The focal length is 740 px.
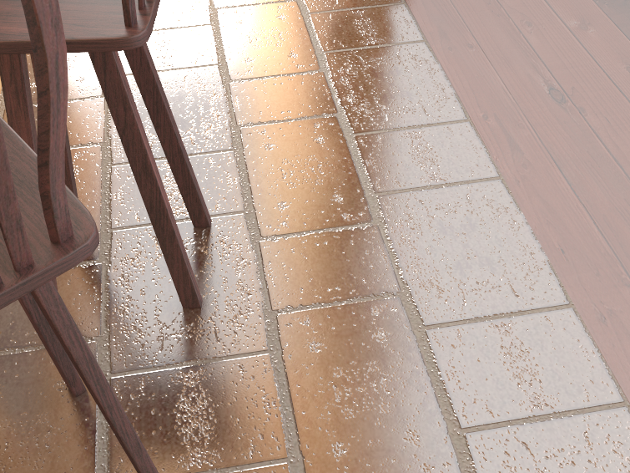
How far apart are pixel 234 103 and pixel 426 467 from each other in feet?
4.85

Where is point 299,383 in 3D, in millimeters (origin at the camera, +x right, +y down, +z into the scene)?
(-38, 364, 1853)

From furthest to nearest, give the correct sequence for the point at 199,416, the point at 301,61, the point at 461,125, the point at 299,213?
the point at 301,61, the point at 461,125, the point at 299,213, the point at 199,416

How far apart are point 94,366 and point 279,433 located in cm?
62

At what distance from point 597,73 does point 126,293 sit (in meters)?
1.89

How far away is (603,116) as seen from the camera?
259 centimetres

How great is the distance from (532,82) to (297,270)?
4.07 ft

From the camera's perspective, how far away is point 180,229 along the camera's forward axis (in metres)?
2.22

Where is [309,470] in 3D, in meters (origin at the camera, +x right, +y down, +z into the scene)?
(-0.01, 0.53, 1.70)

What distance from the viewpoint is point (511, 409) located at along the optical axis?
1810 mm

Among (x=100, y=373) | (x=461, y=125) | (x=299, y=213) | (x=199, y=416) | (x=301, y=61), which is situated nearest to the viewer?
(x=100, y=373)

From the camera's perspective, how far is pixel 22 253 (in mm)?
960

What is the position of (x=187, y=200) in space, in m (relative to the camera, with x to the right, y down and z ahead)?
(-0.37, -0.10, 2.12)

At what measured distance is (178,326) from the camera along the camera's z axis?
6.46 feet

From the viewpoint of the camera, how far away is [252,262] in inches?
83.6

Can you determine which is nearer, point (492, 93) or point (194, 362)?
point (194, 362)

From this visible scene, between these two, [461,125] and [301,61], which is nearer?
[461,125]

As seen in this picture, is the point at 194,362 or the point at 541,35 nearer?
the point at 194,362

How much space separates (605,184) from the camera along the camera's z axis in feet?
7.71

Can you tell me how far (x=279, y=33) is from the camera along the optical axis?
2966 millimetres

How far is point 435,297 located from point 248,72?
1.23 meters

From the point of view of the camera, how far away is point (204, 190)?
2332 mm

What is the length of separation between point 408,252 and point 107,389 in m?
1.08
